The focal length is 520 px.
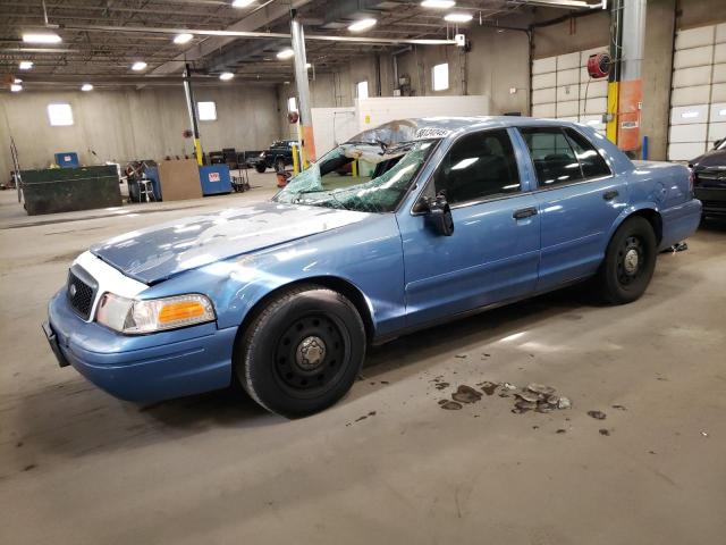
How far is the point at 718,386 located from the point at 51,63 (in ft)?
79.8

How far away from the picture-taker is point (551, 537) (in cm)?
181

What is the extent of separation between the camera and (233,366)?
257 cm

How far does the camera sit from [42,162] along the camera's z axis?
27172mm

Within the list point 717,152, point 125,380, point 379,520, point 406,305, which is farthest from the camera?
point 717,152

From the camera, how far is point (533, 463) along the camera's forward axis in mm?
2221

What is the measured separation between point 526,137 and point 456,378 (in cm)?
167

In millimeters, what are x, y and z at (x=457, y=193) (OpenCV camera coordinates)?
(567, -472, 3133)

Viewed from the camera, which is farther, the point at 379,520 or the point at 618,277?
the point at 618,277

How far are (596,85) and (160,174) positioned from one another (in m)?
12.4

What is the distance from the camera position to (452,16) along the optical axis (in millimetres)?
14664

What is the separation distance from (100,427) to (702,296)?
4474mm

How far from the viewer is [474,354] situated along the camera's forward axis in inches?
132

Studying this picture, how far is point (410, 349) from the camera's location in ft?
11.6

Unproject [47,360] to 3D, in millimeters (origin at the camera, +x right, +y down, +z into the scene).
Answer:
(-2269, 631, 3760)

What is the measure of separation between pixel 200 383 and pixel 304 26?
51.3 ft

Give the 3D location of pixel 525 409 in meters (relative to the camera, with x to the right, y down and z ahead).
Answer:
(0.83, 0.70, 2.67)

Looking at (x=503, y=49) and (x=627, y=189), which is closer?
(x=627, y=189)

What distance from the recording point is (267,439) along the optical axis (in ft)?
8.30

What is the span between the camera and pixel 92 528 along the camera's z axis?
2.00 m

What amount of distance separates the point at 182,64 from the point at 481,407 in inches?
941

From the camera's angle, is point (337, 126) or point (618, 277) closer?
point (618, 277)

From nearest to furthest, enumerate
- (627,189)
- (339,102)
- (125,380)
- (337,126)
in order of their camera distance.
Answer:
(125,380)
(627,189)
(337,126)
(339,102)
